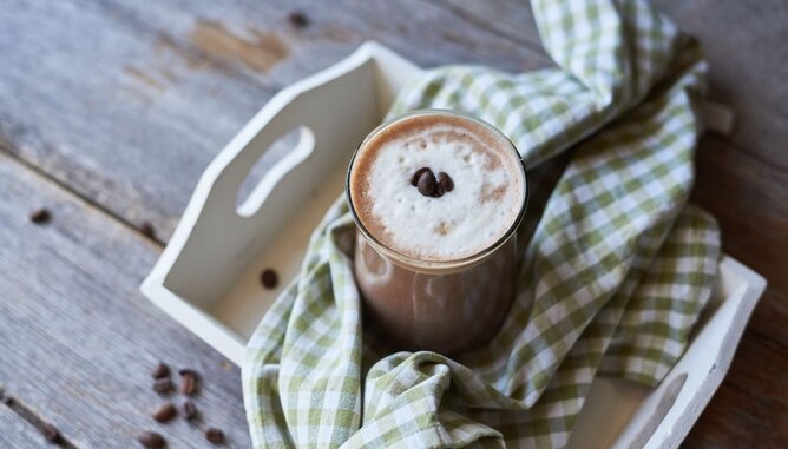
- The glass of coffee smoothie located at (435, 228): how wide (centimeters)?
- A gripper closing on the glass of coffee smoothie located at (435, 228) needs an opening of about 7.2 centimeters.
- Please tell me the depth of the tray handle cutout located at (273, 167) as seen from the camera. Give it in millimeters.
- In camera coordinates, the tray handle cutout located at (273, 167) has a depth of 754 millimeters.
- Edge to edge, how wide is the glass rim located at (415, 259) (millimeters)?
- To grasp the glass rim located at (415, 259), the gripper must open about 79 millimeters.
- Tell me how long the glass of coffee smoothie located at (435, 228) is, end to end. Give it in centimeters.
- The estimated length of the glass of coffee smoothie located at (435, 228) is 11.0 centimeters.
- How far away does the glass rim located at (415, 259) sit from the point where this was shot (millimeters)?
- The depth of the glass rim located at (415, 259) is 591 millimeters.
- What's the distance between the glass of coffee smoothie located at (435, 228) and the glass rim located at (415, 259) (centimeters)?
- A straight line from the glass of coffee smoothie located at (435, 228) to the glass rim located at (415, 259) would be 2.0 centimeters long.
